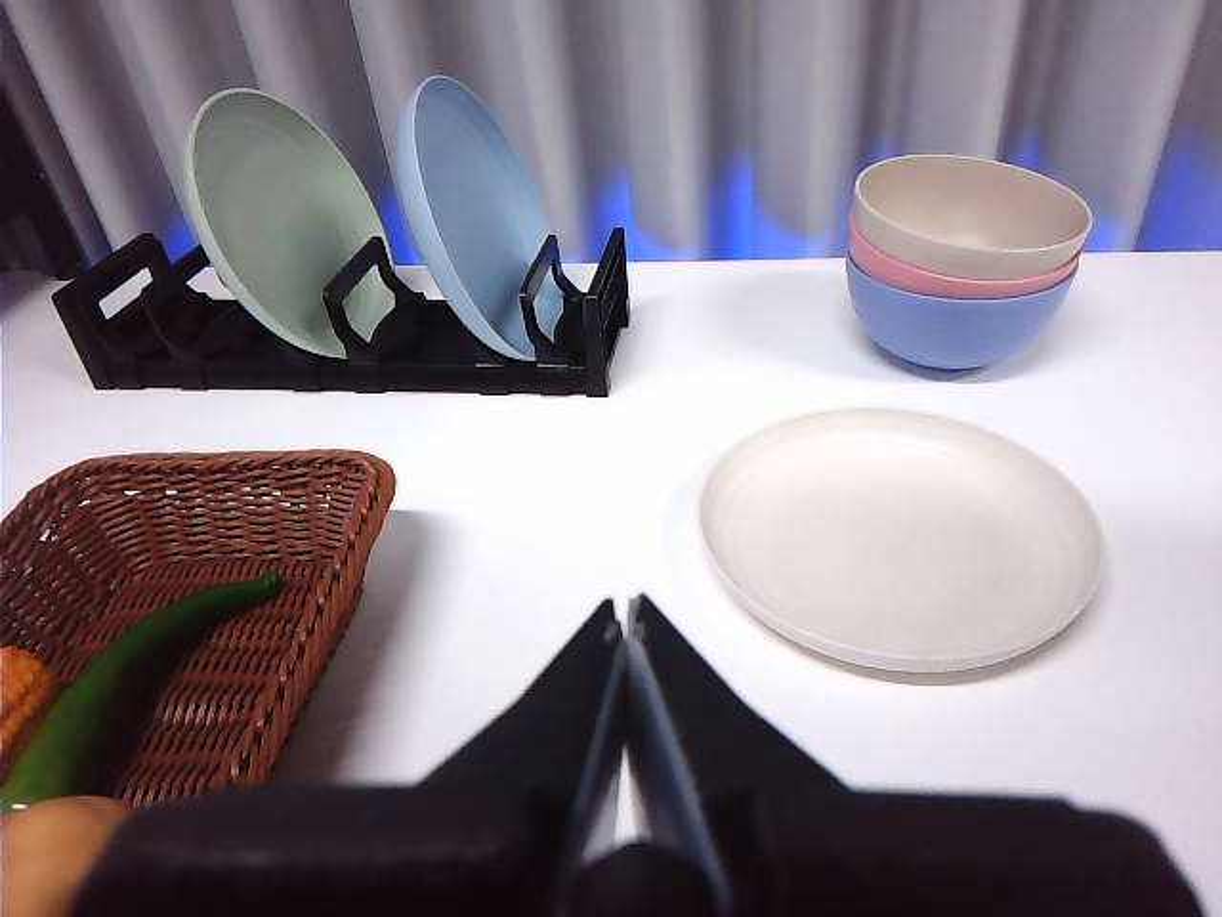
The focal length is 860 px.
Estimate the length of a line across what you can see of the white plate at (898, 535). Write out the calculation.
Real size ≈ 19.4 cm
Opposite edges: (701, 526), (1103, 559)
Size in pixels = √((1103 − 701)² + (559 − 526)²) = 403 px
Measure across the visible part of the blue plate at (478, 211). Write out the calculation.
Real size ≈ 19.1 cm
Opposite edges: (426, 81), (532, 359)
Size in pixels = √((532 − 426)² + (359 − 81)²) = 298 px
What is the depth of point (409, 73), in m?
0.691
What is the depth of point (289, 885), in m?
0.054
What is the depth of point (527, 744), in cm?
8.6
